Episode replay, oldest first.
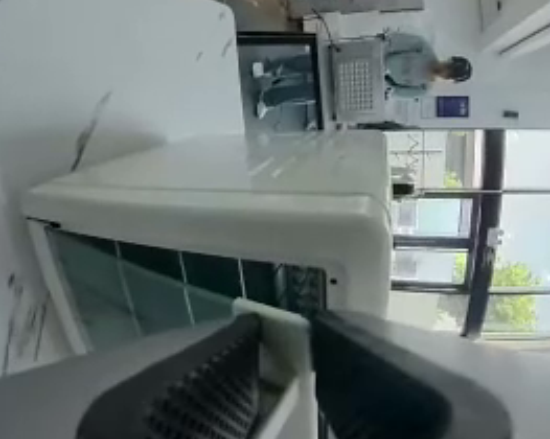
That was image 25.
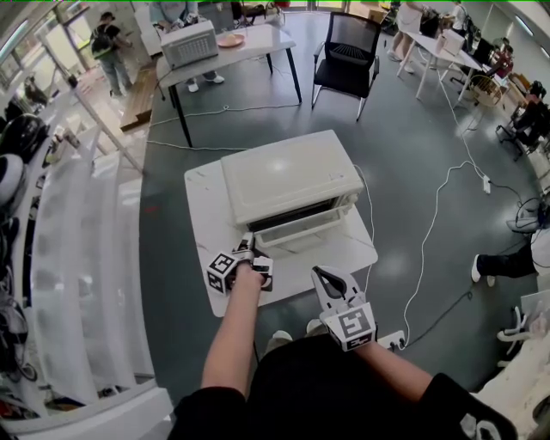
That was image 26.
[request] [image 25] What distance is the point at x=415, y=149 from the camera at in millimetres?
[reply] 4389
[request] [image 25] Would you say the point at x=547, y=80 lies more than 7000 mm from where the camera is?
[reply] no
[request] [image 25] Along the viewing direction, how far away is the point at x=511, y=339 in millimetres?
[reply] 4703
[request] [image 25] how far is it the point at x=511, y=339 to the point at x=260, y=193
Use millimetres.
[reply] 6469
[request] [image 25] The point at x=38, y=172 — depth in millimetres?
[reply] 233
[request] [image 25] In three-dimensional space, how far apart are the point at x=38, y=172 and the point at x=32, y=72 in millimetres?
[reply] 85
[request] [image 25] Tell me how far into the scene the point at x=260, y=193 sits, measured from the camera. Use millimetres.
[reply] 153
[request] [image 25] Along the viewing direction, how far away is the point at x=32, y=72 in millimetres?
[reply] 208
